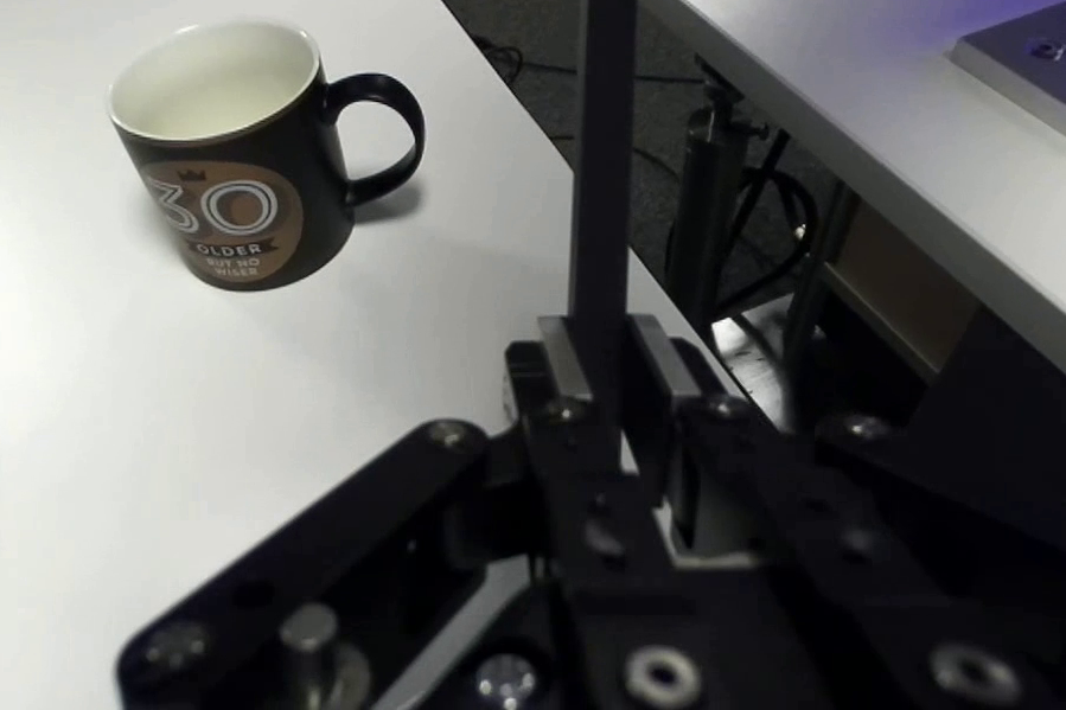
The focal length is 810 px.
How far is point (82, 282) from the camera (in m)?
0.39
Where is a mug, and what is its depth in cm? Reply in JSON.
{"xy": [224, 107], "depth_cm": 37.9}
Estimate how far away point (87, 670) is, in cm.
26.7
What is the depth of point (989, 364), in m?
0.40
